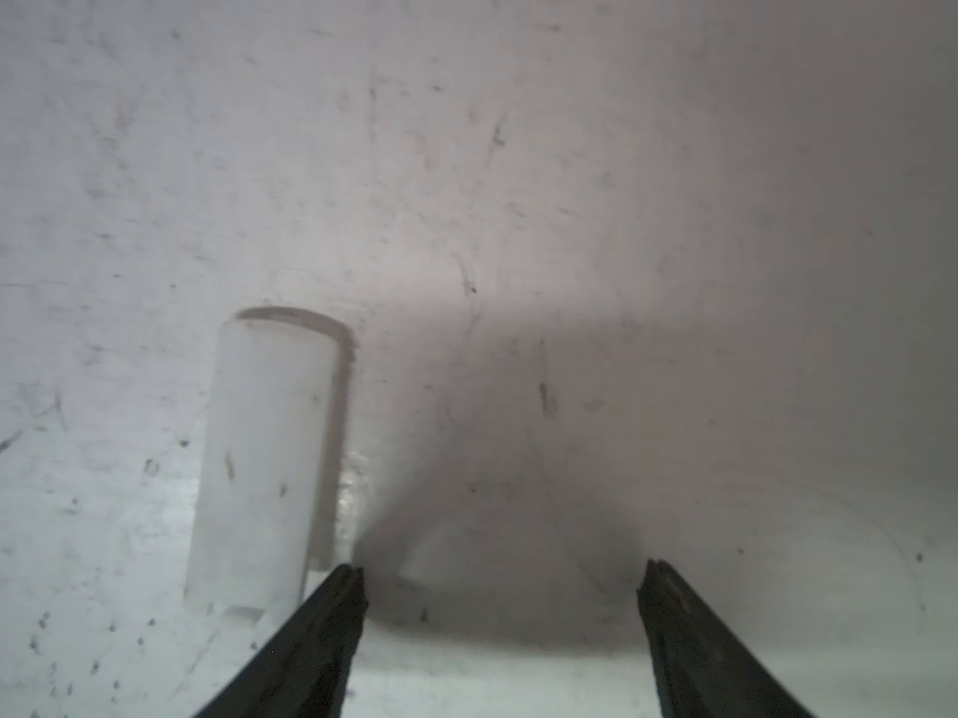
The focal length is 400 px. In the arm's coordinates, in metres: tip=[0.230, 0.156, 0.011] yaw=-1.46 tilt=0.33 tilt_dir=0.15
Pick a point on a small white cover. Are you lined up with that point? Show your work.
Small white cover: at (262, 459)
Going straight down, the gripper lands at: (500, 572)
Offset right in the image: about -0.054 m
Offset up in the image: about 0.028 m
Image right, in the arm's axes = (cos(yaw), sin(yaw)) = (cos(-1.46), sin(-1.46)) = (0.111, -0.994)
Image up, in the arm's axes = (-sin(yaw), cos(yaw)) = (0.994, 0.111)
Move = offset right * image right + offset up * image up = -0.054 * (0.111, -0.994) + 0.028 * (0.994, 0.111) = (0.022, 0.057) m
Target = tip + move = (0.230, 0.156) + (0.022, 0.057) = (0.252, 0.213) m
Distance to move = sqrt(0.022^2 + 0.057^2) = 0.061 m
Lined up (within 0.02 m)? 0.061 >= 0.02, so no
